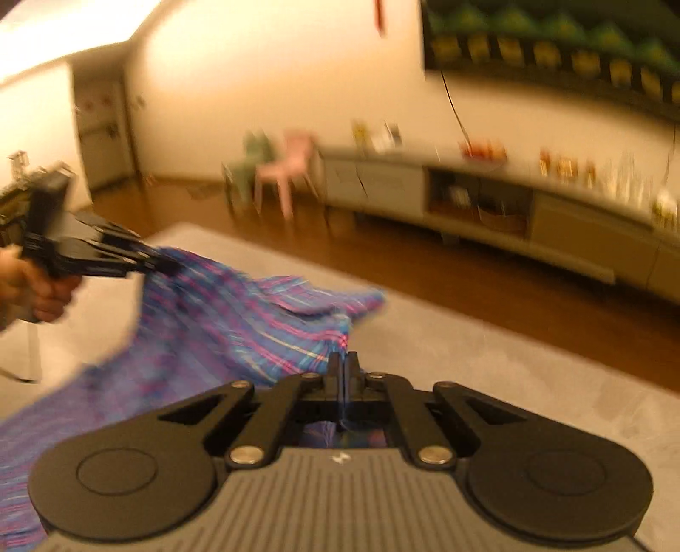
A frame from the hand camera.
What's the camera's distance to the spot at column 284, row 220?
~1.82 m.
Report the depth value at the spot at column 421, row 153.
~1.37 m.
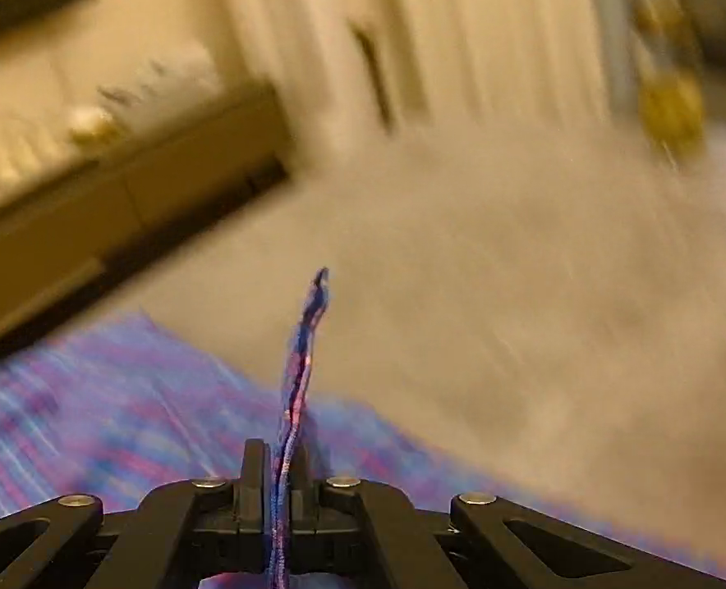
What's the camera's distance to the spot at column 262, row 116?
~1.94 m.
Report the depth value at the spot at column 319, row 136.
~2.10 m.
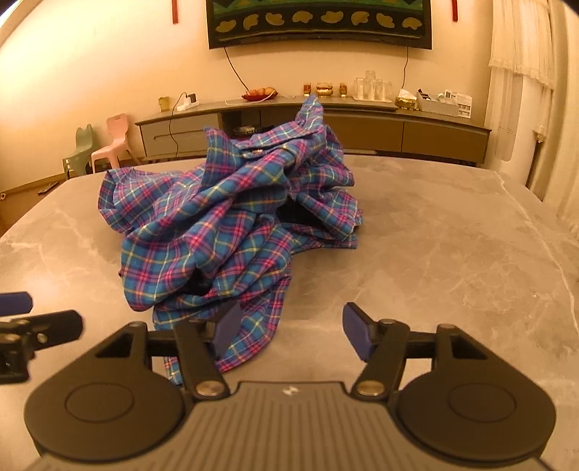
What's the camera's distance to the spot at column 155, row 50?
~1.46 m.
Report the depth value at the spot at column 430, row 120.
~1.33 m.
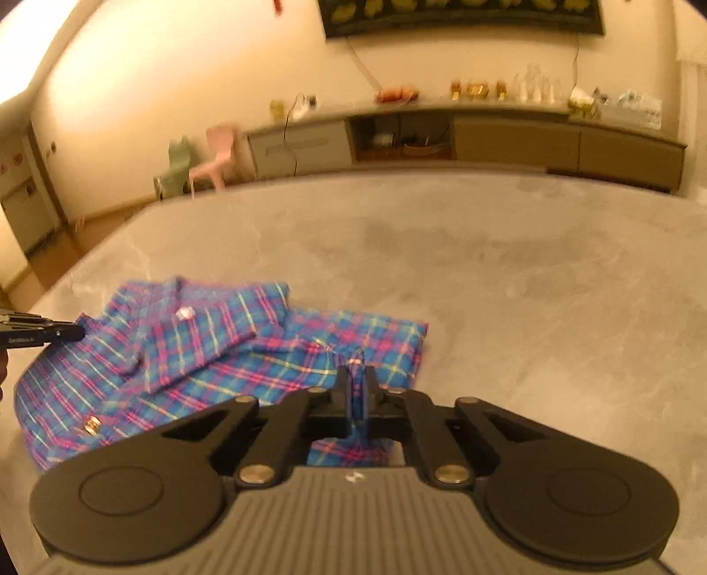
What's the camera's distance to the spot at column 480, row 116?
~1.23 m.
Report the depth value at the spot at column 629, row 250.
~0.28 m.
